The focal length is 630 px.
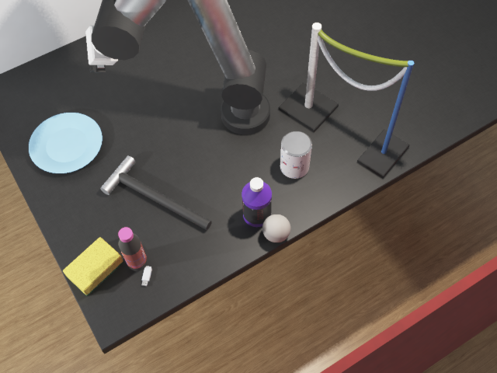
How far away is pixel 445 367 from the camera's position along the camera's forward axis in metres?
2.134

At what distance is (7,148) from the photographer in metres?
1.653

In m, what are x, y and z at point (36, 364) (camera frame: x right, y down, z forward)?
(-0.727, 0.612, 2.164)

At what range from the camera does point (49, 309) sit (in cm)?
226.3

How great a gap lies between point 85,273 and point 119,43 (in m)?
0.520

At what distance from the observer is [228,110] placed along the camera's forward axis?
1.658 m

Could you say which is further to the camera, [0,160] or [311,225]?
[0,160]

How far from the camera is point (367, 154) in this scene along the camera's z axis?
1606mm

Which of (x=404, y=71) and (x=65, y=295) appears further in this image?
(x=65, y=295)

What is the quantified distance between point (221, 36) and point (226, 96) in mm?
189

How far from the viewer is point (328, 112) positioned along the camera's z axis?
1.674 metres

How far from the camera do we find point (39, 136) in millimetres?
1655

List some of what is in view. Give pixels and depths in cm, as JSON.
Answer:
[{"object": "hammer", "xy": [151, 193], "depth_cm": 154.8}, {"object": "can", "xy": [295, 155], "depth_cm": 149.7}]

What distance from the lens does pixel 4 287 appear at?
2308 millimetres

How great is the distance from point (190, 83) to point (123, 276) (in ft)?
1.919

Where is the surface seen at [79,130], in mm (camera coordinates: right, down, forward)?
(-448, -147, 1672)

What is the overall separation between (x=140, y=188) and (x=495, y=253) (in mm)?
1442

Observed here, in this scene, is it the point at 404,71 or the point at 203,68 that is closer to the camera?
the point at 404,71
